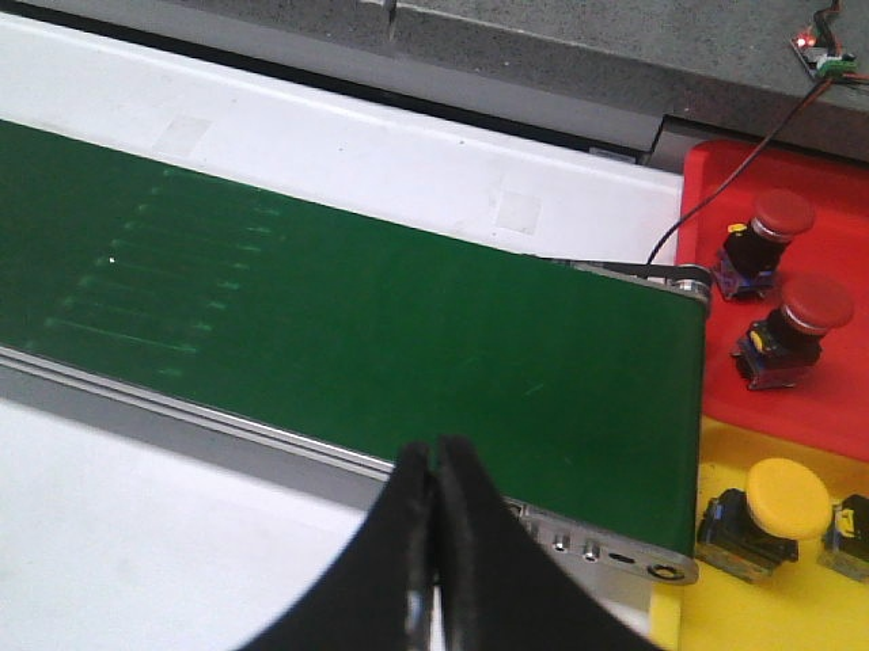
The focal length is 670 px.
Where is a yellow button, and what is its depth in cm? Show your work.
Pixel: (789, 501)
Endpoints: (747, 499), (830, 499)
Size in the image = 830 - 747 = 83 px
Physical size ~ 3.7 cm
Depth = focal length * physical size / size in the image = 670 * 3.7 / 83 = 29.9 cm
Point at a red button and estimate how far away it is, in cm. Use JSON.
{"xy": [819, 305], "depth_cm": 37.0}
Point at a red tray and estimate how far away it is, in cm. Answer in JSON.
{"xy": [822, 414], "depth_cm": 41.7}
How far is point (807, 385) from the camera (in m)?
0.428
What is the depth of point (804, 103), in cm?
46.3
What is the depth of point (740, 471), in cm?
39.1
